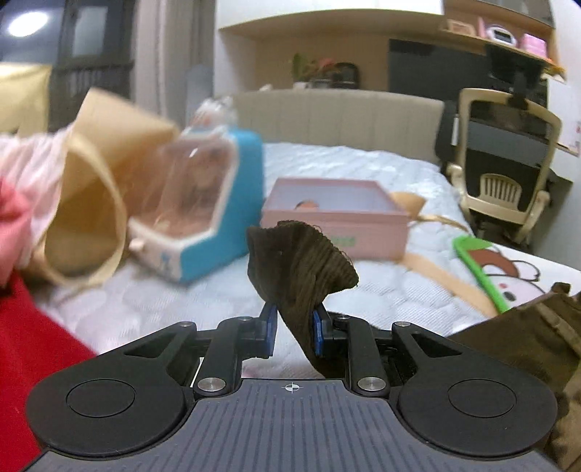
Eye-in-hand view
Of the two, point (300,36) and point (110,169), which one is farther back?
Point (300,36)
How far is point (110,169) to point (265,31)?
~1.86 m
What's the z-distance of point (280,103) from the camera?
~1.42 m
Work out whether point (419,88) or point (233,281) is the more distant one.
Point (419,88)
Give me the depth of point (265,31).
~1.51 m
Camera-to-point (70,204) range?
~0.26 m
